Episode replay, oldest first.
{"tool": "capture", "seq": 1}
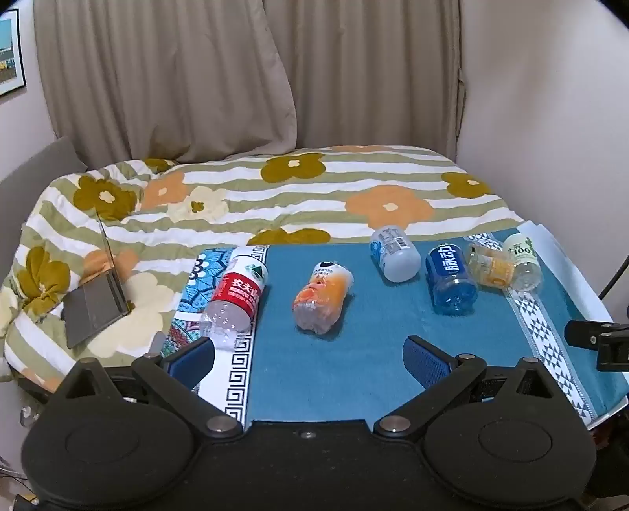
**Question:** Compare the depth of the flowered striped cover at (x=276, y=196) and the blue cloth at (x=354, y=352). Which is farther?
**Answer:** flowered striped cover

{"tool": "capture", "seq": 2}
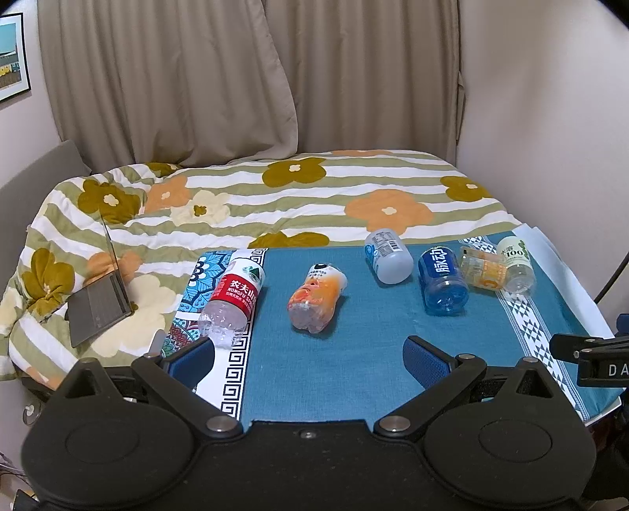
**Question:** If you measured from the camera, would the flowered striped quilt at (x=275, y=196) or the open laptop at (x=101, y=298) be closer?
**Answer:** open laptop

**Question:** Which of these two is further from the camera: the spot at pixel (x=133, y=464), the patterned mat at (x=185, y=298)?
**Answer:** patterned mat at (x=185, y=298)

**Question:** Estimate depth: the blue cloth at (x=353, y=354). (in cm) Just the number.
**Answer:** 36.8

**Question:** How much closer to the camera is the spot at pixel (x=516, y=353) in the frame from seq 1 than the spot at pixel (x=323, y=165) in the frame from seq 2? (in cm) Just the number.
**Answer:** 83.3

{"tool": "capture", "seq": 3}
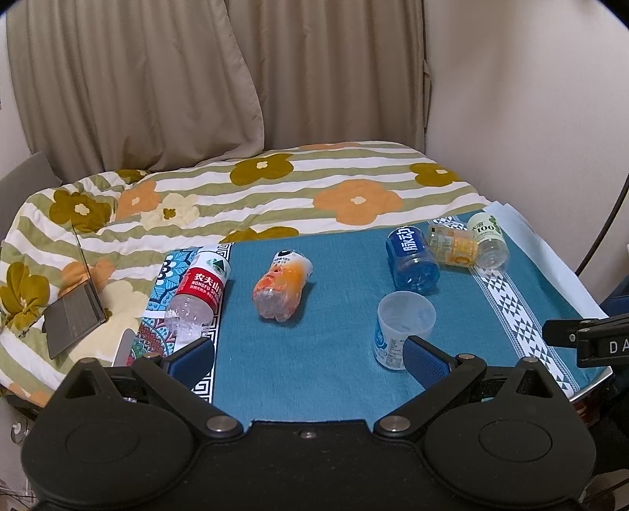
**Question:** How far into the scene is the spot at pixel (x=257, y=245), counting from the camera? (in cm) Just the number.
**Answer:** 51.2

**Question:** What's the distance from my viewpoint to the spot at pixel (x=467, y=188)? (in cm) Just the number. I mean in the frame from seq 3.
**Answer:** 89.2

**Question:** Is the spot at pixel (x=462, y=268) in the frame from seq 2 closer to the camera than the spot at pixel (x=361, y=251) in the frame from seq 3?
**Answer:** yes

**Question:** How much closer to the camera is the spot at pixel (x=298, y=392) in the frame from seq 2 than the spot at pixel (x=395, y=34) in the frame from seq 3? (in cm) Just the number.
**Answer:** 70.6

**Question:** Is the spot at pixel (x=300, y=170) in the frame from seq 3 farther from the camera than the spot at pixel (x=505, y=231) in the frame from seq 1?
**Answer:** yes

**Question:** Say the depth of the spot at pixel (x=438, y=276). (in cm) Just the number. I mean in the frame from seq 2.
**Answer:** 38.4

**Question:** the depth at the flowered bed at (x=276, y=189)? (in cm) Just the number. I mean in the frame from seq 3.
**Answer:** 102.0

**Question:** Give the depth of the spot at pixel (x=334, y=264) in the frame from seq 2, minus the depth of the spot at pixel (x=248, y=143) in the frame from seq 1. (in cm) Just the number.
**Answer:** -82.7

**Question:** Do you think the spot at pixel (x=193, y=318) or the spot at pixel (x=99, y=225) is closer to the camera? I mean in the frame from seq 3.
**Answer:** spot at pixel (x=193, y=318)

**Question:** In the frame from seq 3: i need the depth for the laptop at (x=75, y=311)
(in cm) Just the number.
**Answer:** 65.2

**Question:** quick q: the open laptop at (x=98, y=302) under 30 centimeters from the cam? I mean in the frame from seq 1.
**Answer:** no

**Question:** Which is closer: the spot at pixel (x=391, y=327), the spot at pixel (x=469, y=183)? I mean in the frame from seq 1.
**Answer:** spot at pixel (x=391, y=327)

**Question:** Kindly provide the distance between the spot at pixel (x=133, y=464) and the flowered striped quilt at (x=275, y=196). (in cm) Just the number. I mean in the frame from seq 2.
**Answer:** 107.3

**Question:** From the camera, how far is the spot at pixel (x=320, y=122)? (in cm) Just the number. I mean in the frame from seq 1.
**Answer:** 133.2

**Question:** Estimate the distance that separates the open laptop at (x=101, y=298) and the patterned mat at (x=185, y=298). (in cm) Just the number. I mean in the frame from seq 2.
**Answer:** 49.5

